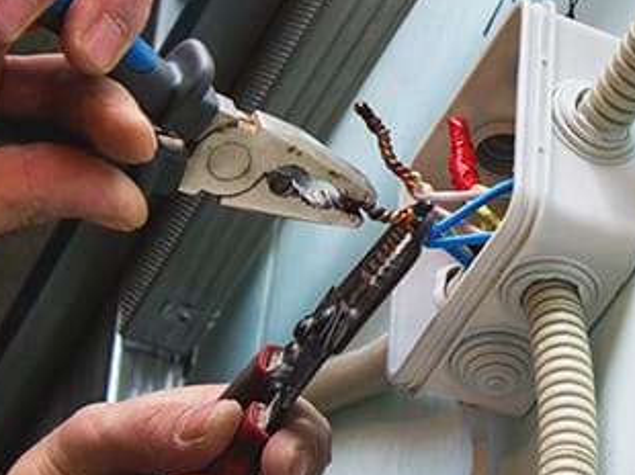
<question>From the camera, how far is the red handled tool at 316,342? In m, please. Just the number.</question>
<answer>0.674</answer>
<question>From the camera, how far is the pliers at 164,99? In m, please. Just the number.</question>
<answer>0.679</answer>
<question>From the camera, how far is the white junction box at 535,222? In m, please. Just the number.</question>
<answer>0.624</answer>
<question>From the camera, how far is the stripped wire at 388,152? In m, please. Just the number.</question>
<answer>0.693</answer>
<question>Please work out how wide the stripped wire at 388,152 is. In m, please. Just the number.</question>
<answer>0.004</answer>
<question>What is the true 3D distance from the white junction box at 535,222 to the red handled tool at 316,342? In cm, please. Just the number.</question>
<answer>8.8</answer>
